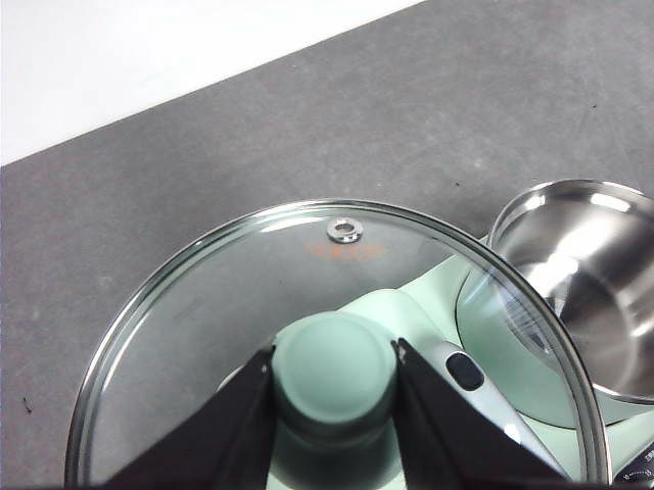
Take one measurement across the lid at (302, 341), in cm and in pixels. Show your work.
Physical size ≈ 14.9 cm
Edges: (101, 343), (568, 339)
Apparent size = √((568 - 101)² + (343 - 339)²) = 467 px
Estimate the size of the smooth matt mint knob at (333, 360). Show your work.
Physical size ≈ 2.9 cm
Edges: (333, 312), (333, 446)
Apparent size = 446 - 312 = 134 px
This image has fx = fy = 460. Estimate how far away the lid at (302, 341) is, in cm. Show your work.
Depth = focal length · physical size / apparent size = 460 · 14.9 / 467 = 14.7 cm
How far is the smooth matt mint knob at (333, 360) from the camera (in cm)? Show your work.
Depth = focal length · physical size / apparent size = 460 · 2.9 / 134 = 10.0 cm
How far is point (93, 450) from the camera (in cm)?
13.5
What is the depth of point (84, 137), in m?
0.539
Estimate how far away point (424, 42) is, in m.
0.641
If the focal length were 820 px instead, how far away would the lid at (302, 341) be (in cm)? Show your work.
Depth = focal length · physical size / apparent size = 820 · 14.9 / 467 = 26.2 cm
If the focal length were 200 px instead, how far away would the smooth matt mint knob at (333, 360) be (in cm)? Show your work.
Depth = focal length · physical size / apparent size = 200 · 2.9 / 134 = 4.3 cm
